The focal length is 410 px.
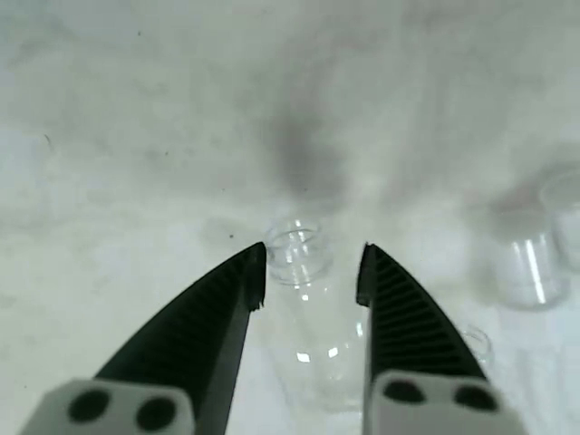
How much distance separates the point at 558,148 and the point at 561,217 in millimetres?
22

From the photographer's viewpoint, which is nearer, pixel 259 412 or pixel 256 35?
pixel 256 35

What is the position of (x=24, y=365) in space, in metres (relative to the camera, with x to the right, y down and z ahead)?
(-0.129, 0.070, 0.193)

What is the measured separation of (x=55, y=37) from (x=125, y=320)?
11.0cm

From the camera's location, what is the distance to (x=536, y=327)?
0.480ft

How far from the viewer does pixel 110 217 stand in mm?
153

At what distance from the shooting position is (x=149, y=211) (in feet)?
0.491

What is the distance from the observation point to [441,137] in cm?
12.4

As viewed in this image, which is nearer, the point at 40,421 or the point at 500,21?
the point at 40,421

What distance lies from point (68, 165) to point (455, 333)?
5.38 inches

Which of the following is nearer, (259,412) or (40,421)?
(40,421)

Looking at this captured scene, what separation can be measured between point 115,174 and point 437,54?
112mm

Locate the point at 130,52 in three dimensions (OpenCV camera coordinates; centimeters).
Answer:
(-5.2, -5.1, 12.7)

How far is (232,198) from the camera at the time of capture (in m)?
0.144

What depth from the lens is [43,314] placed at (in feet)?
0.583

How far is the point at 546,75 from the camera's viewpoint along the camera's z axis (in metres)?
0.114

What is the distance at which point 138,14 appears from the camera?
12.3cm

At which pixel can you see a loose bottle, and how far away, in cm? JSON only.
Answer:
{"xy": [313, 345], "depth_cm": 16.5}
